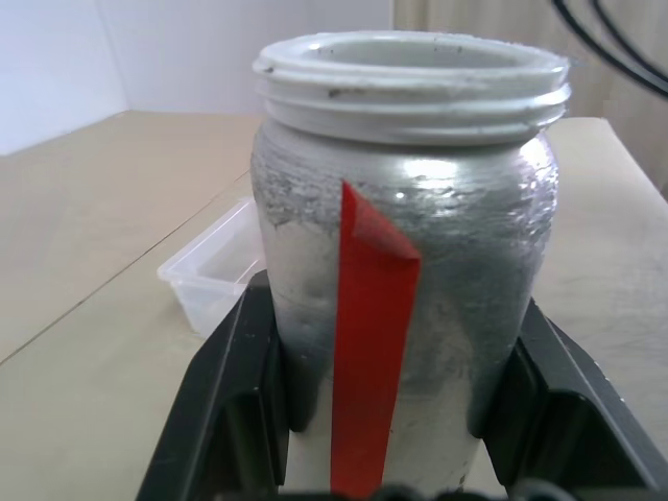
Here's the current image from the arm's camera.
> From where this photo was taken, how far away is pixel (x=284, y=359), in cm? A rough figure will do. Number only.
7
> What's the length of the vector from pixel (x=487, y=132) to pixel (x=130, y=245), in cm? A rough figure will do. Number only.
34
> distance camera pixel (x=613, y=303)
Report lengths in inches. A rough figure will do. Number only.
10
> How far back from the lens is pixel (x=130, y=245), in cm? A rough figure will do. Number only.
34
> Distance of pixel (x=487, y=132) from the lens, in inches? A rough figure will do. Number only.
2
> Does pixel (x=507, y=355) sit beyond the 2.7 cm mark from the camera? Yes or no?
yes
